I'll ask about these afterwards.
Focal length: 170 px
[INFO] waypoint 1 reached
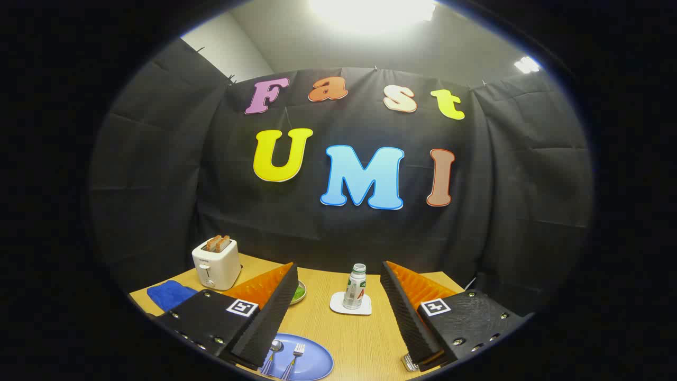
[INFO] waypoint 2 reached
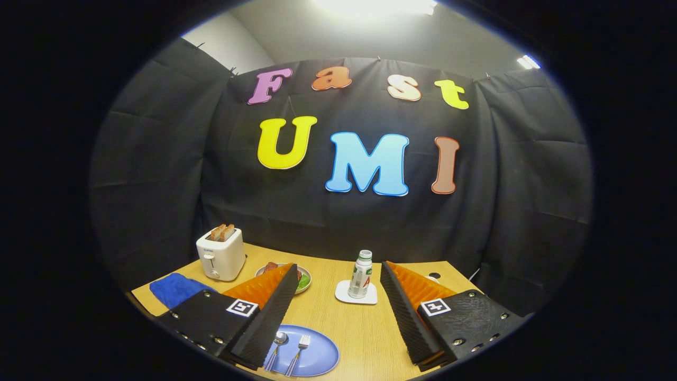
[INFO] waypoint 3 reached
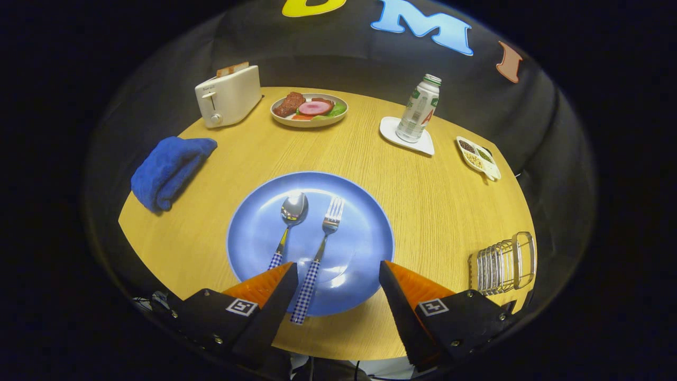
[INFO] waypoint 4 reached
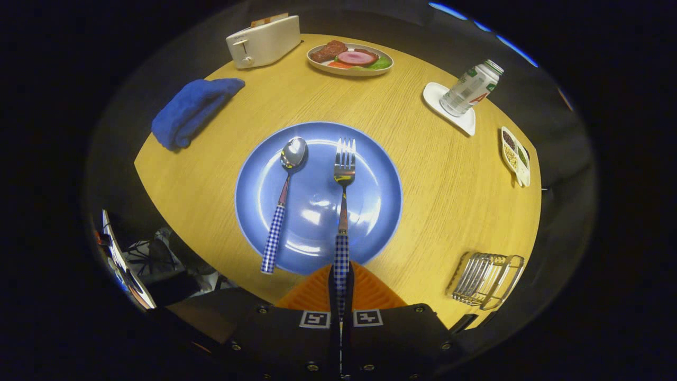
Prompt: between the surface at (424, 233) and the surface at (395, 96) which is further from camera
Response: surface at (395, 96)

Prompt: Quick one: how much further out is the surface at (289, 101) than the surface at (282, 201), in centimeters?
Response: 6.0

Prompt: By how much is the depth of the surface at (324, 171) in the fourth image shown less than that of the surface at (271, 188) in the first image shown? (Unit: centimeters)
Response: 53.5

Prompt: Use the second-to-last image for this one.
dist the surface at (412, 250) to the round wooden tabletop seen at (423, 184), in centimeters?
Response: 14.9

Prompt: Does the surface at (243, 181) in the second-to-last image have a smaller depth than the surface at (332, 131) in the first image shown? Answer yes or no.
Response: Yes.

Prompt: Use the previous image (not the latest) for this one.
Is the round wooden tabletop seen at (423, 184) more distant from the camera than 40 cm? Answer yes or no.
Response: No.

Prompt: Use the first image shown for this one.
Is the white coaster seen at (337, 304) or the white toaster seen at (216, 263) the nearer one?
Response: white toaster

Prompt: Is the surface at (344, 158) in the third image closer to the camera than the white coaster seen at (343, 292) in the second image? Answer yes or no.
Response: Yes.

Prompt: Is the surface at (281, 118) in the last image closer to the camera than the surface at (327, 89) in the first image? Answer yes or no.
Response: Yes.

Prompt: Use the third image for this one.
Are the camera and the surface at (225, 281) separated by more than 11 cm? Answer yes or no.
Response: Yes.

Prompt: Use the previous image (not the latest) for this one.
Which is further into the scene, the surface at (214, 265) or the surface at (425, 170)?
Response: surface at (425, 170)

